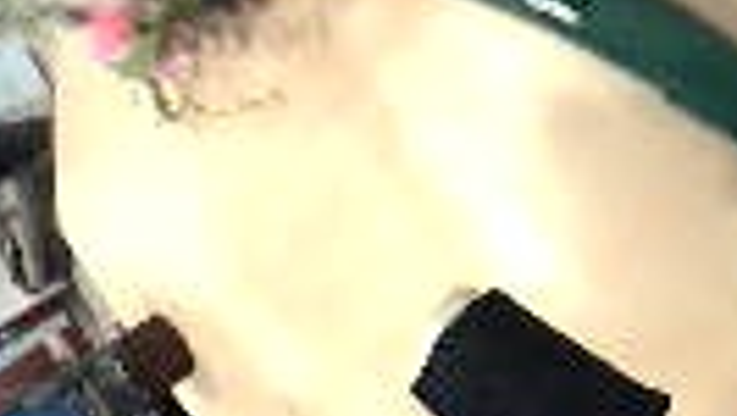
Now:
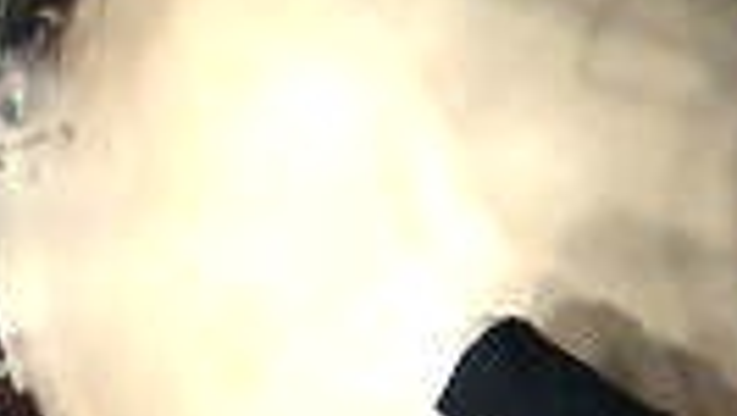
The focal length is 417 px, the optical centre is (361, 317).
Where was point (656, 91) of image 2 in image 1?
[652, 113]
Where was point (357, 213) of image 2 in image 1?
[546, 149]
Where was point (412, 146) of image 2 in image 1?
[570, 126]
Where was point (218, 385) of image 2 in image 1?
[453, 235]
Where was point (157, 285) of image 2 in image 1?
[402, 188]
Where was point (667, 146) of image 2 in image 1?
[655, 130]
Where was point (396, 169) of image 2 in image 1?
[563, 133]
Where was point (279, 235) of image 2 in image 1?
[504, 158]
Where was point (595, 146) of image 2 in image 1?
[633, 129]
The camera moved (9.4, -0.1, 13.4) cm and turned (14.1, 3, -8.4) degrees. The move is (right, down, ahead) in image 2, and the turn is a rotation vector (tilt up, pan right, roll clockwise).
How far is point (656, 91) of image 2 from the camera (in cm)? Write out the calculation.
Match in image 1: (652, 113)
Lens distortion: too large to triangulate
Depth ≈ 4.7 cm
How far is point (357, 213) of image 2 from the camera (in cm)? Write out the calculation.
Match in image 1: (546, 149)
Lens distortion: too large to triangulate
Depth ≈ 8.3 cm
